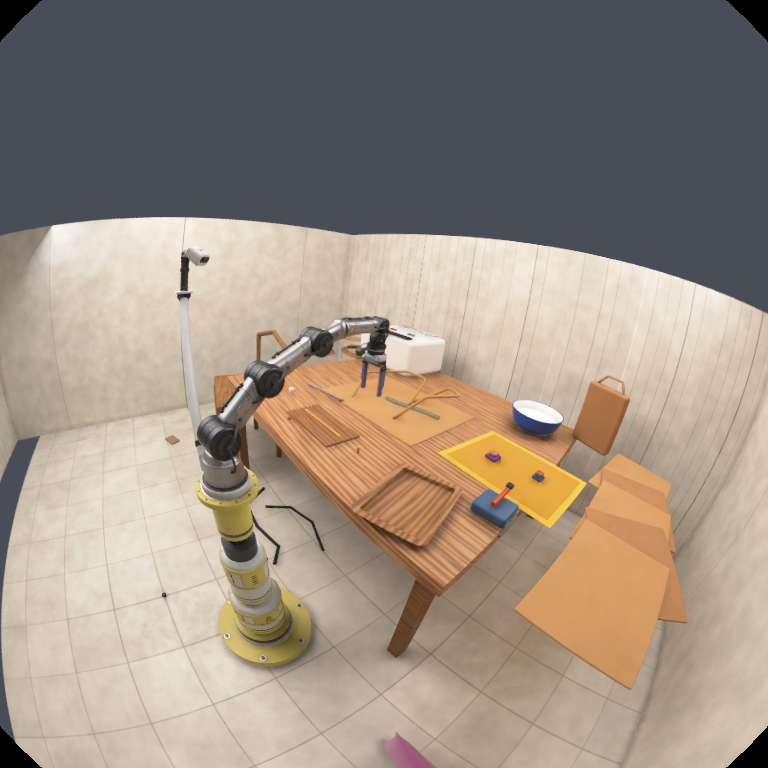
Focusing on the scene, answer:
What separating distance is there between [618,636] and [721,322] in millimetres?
1878

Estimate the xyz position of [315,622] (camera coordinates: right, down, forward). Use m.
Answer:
(-0.310, 1.080, 1.091)

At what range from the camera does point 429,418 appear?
63.45 inches

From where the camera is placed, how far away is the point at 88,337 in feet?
5.925

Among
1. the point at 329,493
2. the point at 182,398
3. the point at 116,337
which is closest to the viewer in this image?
the point at 329,493

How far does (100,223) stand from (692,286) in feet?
14.215

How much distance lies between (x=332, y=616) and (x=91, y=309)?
2.907 meters

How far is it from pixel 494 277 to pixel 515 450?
1.441m

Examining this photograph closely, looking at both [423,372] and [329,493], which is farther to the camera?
[423,372]

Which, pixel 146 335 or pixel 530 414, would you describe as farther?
pixel 146 335

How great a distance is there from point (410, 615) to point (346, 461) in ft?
2.054

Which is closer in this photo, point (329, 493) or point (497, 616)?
point (329, 493)

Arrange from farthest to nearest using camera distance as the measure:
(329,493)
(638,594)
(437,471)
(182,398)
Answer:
(182,398) > (437,471) > (329,493) > (638,594)

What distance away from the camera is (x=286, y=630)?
0.946 m

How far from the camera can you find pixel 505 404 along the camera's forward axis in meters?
1.971

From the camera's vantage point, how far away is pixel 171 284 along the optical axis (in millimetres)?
2236

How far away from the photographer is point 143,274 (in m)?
2.015

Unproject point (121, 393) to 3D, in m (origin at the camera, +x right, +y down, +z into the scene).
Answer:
(-2.461, 0.089, 2.176)

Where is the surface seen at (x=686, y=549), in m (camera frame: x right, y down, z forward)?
(2.119, 1.160, 1.193)

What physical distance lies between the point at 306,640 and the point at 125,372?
104.60 inches

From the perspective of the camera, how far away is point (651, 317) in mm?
1415

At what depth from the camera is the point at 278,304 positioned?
3.082 meters

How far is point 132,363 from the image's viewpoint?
7.184 feet
